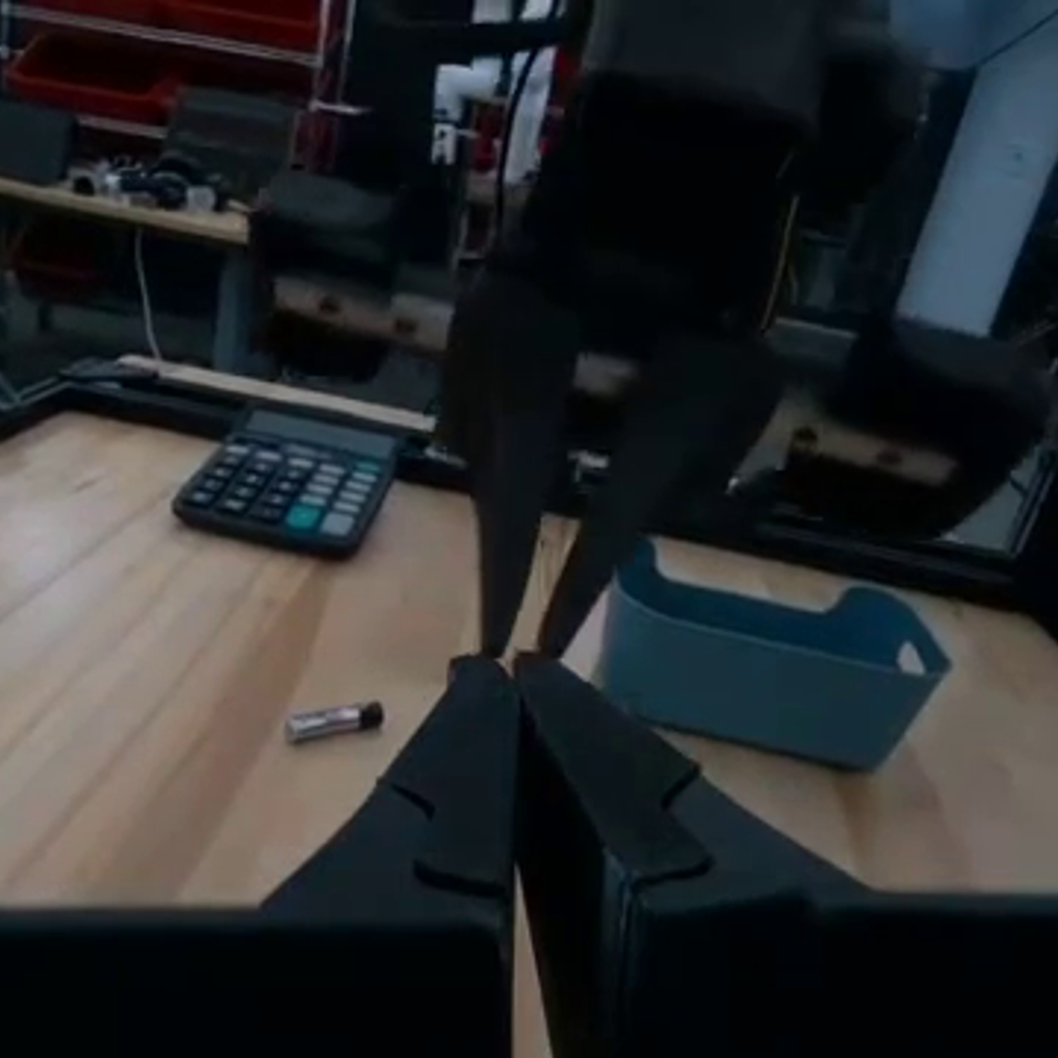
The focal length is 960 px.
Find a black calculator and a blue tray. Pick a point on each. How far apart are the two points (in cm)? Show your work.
Black calculator: at (292, 483), depth: about 61.0 cm
Blue tray: at (762, 674), depth: about 42.6 cm
Difference in the image plane: about 25.2 cm
Depth difference = 61.0 - 42.6 = 18.4 cm
Straight-line distance = sqrt(difference in the image plane^2 + depth difference^2) = sqrt(25.2^2 + 18.4^2) = 31.2 cm
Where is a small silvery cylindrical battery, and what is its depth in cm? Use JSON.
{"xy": [351, 718], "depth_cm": 40.9}
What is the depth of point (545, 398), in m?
0.209
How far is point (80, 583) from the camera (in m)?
0.494
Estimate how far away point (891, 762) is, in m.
0.457
